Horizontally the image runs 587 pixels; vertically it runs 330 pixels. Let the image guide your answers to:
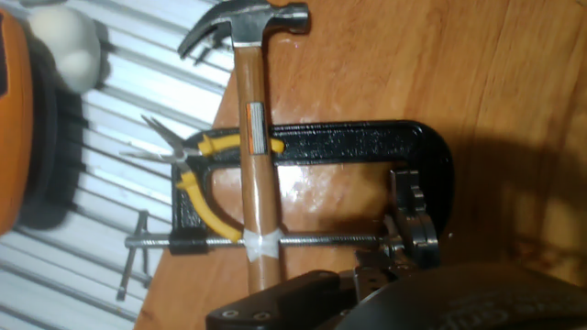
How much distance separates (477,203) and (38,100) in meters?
0.455

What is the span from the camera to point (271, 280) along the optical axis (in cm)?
40.6

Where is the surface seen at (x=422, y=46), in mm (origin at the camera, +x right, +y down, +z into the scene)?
(133, -131, 452)

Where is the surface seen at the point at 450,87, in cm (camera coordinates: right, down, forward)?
(16.4, -8.6, 45.1)

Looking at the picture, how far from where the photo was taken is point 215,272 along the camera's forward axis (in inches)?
17.98

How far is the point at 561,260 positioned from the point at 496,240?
7.2cm

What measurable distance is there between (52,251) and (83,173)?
0.307ft

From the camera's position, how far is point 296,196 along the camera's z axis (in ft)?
1.495

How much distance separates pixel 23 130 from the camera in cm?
36.5

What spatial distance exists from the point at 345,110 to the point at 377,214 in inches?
4.71

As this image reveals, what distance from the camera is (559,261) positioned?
1.462ft

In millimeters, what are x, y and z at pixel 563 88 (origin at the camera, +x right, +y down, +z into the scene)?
(283, -84, 447)

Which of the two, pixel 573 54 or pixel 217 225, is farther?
pixel 573 54

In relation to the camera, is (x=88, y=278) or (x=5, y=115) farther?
(x=88, y=278)

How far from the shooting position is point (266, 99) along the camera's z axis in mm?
456

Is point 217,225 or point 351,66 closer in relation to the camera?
point 217,225

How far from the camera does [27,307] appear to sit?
46.4 centimetres

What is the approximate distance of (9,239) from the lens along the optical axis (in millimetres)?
467

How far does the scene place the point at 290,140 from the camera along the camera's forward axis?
17.46 inches

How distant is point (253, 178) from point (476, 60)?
271 mm

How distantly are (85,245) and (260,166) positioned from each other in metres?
0.225
